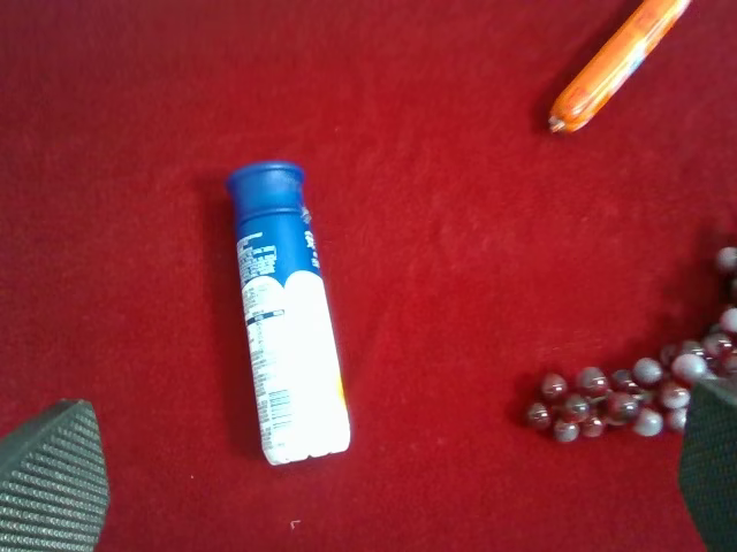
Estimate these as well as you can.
**Question:** How much more must the gripper move forward for its fingers to be level with the bottle at <303, 414>?
(A) 224 mm (B) 910 mm (C) 111 mm (D) 451 mm
**Answer:** A

**Question:** How far is the bottle at <303, 414> laterally from where the fingertips are?
(A) left by 38 mm (B) right by 38 mm
**Answer:** A

